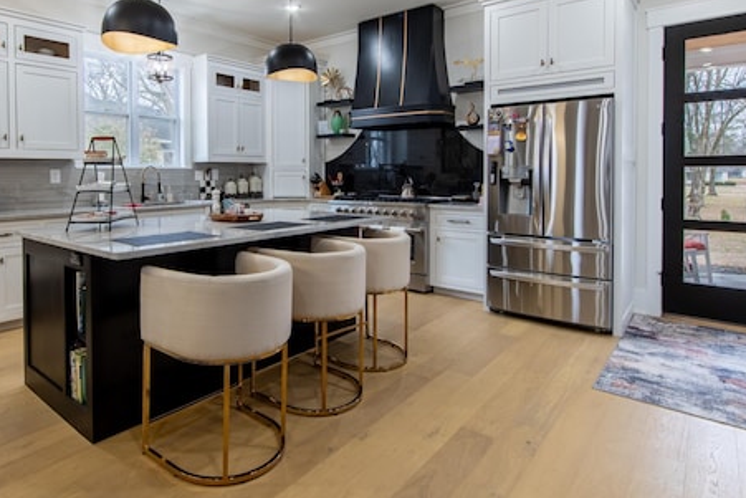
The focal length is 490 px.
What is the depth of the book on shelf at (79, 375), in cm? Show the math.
Endpoints: (78, 347), (78, 403)
Actual size ≈ 25.3 cm
Apparent size = 403 − 347 = 56 px
Distance from the camera = focal length × actual size / apparent size = 490 × 25.3 / 56 = 221.4 cm
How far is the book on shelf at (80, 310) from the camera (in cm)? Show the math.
Endpoints: (81, 270), (80, 339)
Actual size ≈ 32.1 cm
Apparent size = √((81 − 80)² + (339 − 270)²) = 69 px
Distance from the camera = focal length × actual size / apparent size = 490 × 32.1 / 69 = 228.0 cm
